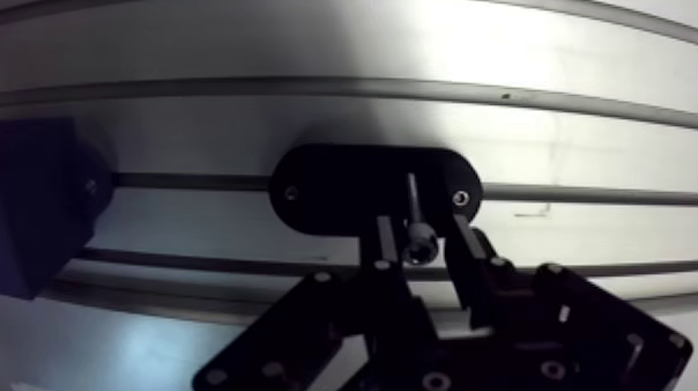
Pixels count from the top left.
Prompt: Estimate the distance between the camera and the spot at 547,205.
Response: about 0.224 metres

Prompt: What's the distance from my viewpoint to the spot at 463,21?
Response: about 0.190 metres

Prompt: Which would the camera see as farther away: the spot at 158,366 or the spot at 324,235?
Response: the spot at 158,366

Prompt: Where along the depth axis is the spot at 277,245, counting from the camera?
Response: about 0.235 metres

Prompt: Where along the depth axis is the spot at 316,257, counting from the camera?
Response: about 0.237 metres

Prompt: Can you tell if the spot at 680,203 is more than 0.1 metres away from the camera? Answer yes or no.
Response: yes

